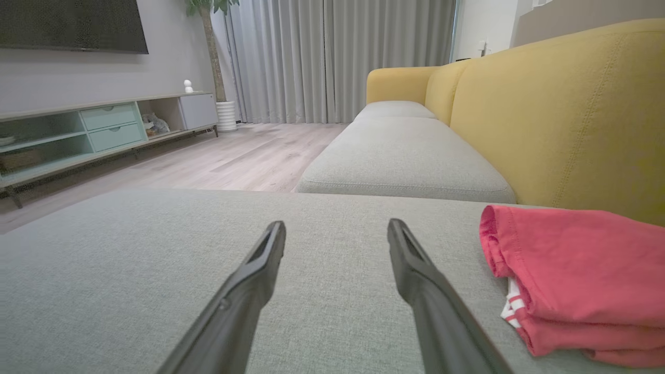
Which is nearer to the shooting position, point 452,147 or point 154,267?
point 154,267

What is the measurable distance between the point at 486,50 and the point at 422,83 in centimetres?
65.9

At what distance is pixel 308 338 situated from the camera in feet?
0.67

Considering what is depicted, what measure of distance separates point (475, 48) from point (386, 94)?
0.83 metres

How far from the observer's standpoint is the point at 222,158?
6.918ft

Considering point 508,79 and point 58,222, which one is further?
point 508,79

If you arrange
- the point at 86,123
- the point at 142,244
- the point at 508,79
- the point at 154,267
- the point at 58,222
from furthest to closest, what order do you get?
1. the point at 86,123
2. the point at 508,79
3. the point at 58,222
4. the point at 142,244
5. the point at 154,267

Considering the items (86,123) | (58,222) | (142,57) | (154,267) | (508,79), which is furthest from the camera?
(142,57)

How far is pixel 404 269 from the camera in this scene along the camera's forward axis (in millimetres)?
86

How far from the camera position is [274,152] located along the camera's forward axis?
7.268ft

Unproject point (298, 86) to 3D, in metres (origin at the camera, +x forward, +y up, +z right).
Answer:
(3.470, 1.647, -0.463)

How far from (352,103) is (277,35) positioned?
1284mm

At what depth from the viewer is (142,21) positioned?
2.22 meters

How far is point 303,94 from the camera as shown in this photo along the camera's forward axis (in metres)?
3.50

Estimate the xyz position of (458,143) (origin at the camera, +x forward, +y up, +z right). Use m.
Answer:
(0.890, 0.224, 0.437)

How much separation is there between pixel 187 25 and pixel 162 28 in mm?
393

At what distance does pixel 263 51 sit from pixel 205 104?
4.245ft

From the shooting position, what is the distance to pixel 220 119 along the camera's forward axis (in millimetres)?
3038

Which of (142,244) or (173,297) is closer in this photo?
(173,297)

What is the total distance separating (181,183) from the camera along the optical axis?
5.274 ft

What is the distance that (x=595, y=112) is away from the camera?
1.429ft

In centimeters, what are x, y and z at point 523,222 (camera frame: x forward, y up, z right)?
(24.5, -1.4, 18.5)

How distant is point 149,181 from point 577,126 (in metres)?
2.06
